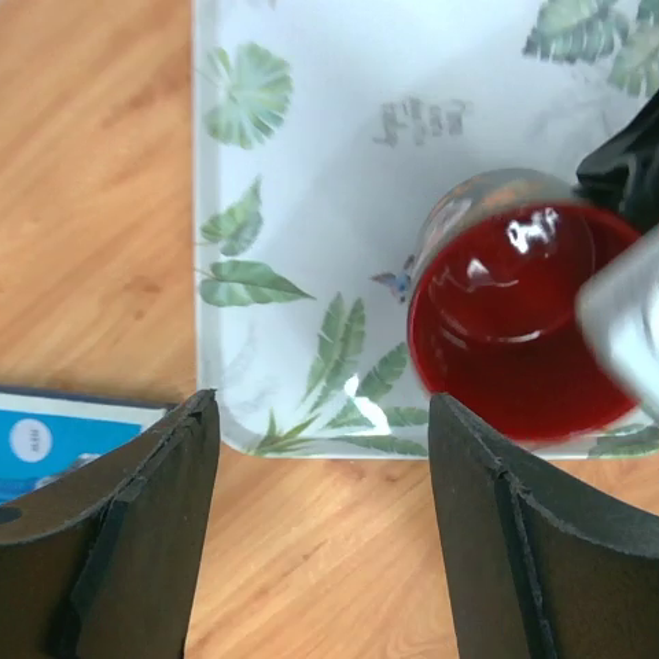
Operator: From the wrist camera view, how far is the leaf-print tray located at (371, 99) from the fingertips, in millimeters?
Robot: 292 mm
